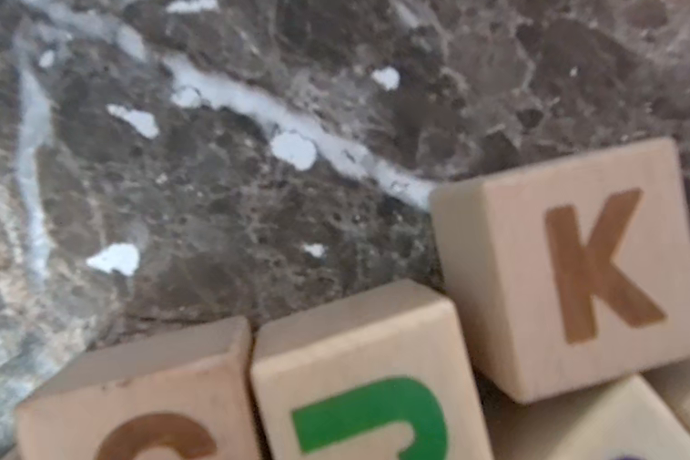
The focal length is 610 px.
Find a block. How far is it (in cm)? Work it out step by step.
Pixel: (561, 240)
Edges: (548, 162), (598, 382)
Apparent size = √((598 − 548)² + (382 − 162)²) = 226 px
Actual size ≈ 3.0 cm
Distance from the camera = focal length × actual size / apparent size = 610 × 3.0 / 226 = 8.1 cm
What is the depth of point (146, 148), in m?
0.107
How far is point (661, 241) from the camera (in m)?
0.087
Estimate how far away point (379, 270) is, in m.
0.113
